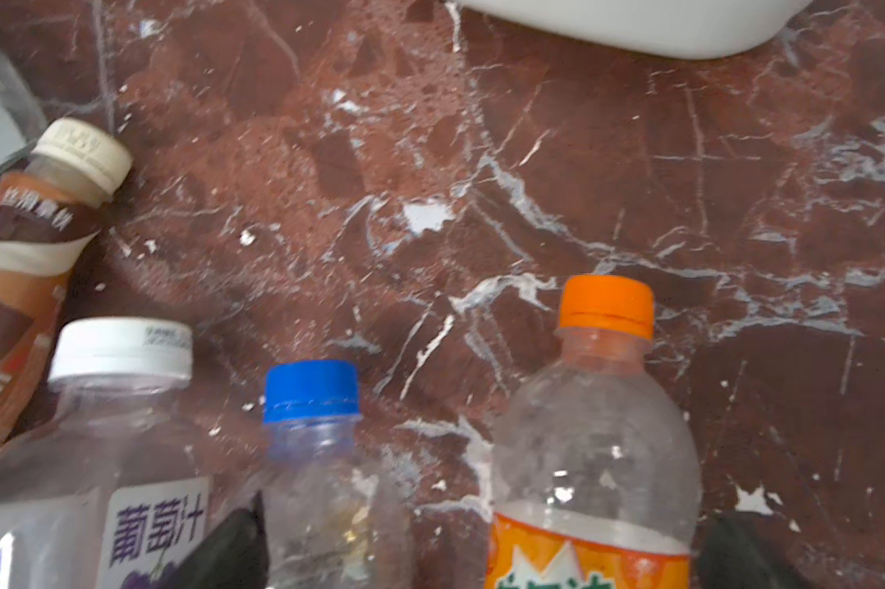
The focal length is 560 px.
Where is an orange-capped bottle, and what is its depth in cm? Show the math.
Location: (591, 443)
Opposite edges: (493, 487), (698, 503)
Size in the image = √((698 − 493)² + (503 − 487)²) = 206 px
Real size ≈ 5.7 cm
Depth = focal length × real size ÷ size in the image = 560 × 5.7 ÷ 206 = 15.5 cm
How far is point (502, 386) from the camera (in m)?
0.213
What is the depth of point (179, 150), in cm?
25.5
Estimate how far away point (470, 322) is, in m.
0.221
